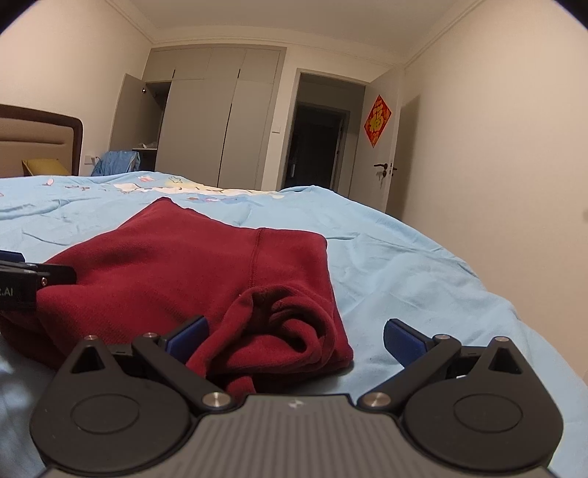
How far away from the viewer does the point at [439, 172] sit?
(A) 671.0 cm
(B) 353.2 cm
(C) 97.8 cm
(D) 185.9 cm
D
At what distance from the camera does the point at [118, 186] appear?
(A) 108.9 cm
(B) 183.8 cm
A
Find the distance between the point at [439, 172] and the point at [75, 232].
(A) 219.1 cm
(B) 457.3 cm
A
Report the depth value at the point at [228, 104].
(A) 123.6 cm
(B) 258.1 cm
B
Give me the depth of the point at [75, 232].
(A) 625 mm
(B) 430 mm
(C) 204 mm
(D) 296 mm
D
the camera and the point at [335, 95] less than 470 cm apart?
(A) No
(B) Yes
B
